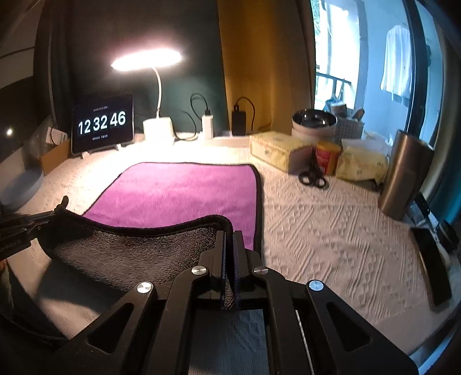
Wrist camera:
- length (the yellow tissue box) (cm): 14.7
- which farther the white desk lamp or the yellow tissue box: white desk lamp
